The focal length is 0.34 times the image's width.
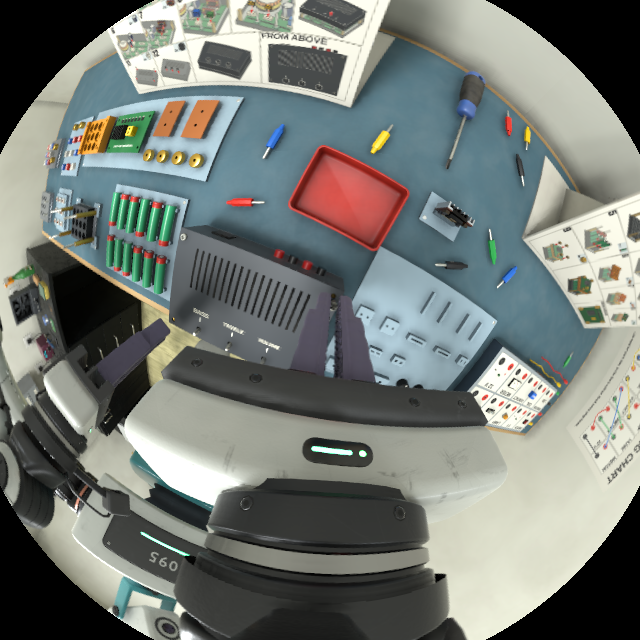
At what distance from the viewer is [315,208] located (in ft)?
0.815

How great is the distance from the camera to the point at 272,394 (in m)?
0.066

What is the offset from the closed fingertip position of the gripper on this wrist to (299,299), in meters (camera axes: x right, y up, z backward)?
(-0.035, 0.009, -0.029)

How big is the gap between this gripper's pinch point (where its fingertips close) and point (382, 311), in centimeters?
11.8

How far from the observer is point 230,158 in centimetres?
22.3

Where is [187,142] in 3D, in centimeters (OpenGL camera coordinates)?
(-19.7, 26.3, -20.2)

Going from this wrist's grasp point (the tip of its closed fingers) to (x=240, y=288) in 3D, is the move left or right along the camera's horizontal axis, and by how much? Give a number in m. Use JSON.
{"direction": "left", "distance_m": 0.104}

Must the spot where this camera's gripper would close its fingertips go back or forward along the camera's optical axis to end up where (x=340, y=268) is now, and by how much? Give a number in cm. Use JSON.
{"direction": "forward", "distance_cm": 7.6}

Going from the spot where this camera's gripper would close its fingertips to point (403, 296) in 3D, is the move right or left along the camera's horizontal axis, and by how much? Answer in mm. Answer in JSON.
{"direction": "right", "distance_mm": 103}

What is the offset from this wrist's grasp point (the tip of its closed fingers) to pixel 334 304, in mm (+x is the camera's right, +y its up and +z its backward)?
(1, 1, 4)

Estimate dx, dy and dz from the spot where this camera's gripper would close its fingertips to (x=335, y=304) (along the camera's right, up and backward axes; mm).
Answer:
(2, 1, 4)

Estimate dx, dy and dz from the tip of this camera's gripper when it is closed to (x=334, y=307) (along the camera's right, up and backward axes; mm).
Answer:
(1, -2, 0)

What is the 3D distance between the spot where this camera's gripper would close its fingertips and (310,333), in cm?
8.5

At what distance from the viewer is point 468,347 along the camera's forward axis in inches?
12.32

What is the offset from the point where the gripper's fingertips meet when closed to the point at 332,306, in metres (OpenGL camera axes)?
(-0.001, -0.001, 0.000)

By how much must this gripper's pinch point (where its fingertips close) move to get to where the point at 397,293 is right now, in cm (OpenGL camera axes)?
(9.4, 2.3, -7.8)

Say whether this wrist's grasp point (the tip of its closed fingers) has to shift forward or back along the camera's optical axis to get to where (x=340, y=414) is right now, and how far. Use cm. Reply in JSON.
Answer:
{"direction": "back", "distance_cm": 14.4}
